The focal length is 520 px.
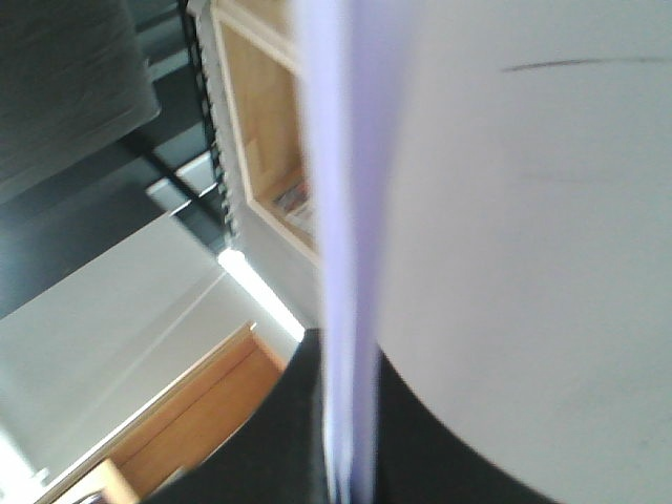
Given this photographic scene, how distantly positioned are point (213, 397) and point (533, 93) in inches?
56.05

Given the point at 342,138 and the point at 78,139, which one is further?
the point at 78,139

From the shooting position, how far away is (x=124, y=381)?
71.59 inches

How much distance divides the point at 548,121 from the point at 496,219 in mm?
83

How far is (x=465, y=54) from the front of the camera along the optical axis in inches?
11.88

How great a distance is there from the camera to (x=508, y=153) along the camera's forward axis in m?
0.317

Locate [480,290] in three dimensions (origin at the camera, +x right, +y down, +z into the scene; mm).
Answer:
(114, 45, 408)

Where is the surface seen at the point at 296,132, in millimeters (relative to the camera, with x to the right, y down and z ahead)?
(-78, -209, 1094)

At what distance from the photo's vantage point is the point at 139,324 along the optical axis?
1936 millimetres

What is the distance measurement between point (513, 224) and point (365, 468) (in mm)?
287

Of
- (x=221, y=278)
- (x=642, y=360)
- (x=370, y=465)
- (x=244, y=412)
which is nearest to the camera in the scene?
(x=370, y=465)

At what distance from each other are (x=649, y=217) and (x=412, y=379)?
1.043ft

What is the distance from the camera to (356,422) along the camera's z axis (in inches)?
3.74

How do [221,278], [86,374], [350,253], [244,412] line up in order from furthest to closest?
[221,278] > [86,374] > [244,412] > [350,253]

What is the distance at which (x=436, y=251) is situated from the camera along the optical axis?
0.420 m

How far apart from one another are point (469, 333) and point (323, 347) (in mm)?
361

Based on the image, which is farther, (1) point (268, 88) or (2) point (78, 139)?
(2) point (78, 139)

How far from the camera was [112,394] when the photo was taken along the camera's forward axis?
1788mm

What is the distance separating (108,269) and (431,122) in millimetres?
1935

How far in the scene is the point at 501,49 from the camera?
28.5 cm

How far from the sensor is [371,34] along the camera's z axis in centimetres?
22.0

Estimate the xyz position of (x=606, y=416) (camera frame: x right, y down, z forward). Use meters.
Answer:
(0.179, 0.121, 0.346)

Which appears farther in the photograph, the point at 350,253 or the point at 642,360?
the point at 642,360
